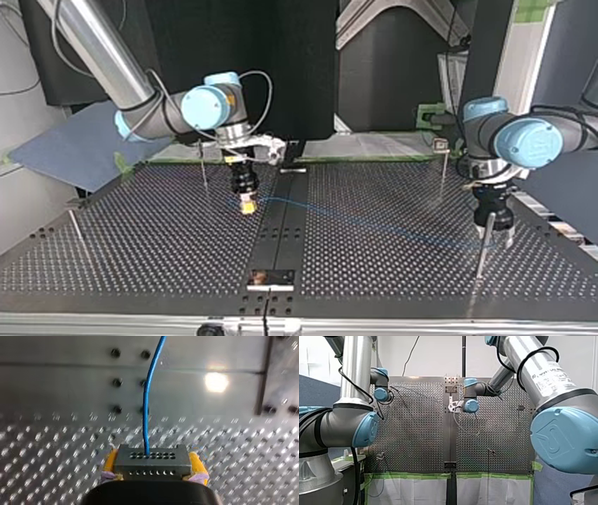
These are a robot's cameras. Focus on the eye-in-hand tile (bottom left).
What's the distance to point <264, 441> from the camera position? approx. 9.9 in
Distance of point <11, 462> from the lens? approx. 9.6 in
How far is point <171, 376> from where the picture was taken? approx. 8.9 in
